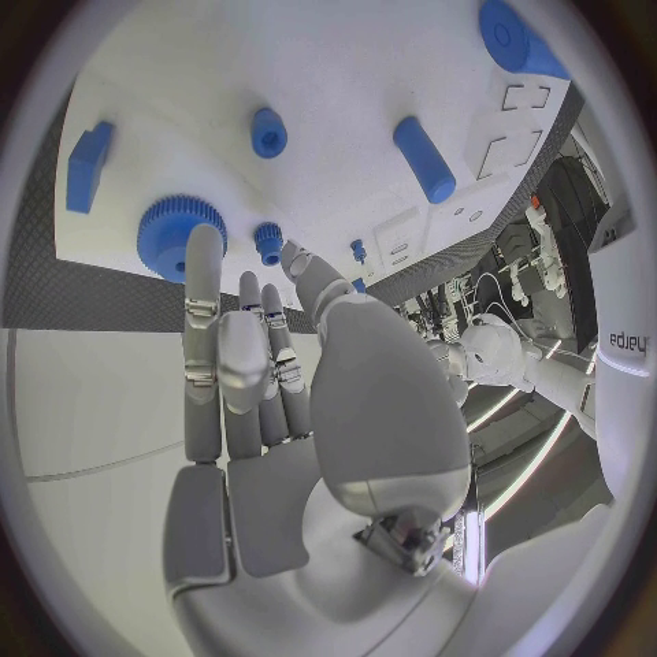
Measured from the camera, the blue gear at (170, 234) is 7.9 cm away.
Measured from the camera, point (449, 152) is 9.5 cm away.
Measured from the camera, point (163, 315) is 18.8 cm away.
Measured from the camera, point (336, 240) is 17.9 cm away.
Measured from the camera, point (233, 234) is 12.4 cm away.
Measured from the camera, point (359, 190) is 11.1 cm away.
